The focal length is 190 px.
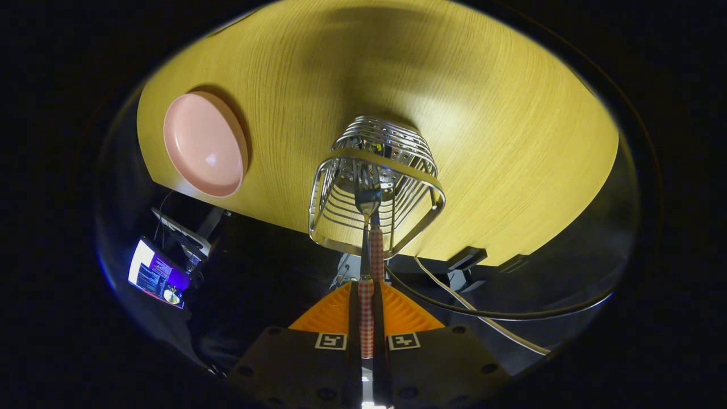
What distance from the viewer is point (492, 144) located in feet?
0.49

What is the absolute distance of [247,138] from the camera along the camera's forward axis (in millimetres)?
183

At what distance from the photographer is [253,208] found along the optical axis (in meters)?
0.31

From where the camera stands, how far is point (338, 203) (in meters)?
0.27

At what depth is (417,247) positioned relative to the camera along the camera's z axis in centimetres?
33.0

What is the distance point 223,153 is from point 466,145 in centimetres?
31.1

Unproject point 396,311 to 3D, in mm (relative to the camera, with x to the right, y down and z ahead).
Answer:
(17, 68, 96)

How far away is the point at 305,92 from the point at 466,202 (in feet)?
0.79

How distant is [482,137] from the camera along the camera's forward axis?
5.78 inches

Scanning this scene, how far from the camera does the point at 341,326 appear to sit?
0.08 metres

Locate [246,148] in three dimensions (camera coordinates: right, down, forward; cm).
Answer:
(-14.9, -8.9, 18.0)

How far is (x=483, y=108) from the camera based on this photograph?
4.77 inches

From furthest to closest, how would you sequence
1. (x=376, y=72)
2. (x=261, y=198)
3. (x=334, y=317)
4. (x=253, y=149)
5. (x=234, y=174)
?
(x=261, y=198)
(x=234, y=174)
(x=253, y=149)
(x=376, y=72)
(x=334, y=317)

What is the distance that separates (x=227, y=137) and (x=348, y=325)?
0.877 feet

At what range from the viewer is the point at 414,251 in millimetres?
342

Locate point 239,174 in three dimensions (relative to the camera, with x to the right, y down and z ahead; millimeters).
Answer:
(-188, -63, 221)

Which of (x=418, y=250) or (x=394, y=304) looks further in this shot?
(x=418, y=250)

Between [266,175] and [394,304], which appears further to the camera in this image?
[266,175]

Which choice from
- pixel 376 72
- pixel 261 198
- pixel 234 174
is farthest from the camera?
pixel 261 198

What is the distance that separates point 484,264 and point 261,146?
1.640 feet

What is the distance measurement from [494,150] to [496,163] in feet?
0.07

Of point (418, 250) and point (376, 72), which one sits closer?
point (376, 72)

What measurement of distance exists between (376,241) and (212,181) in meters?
0.31
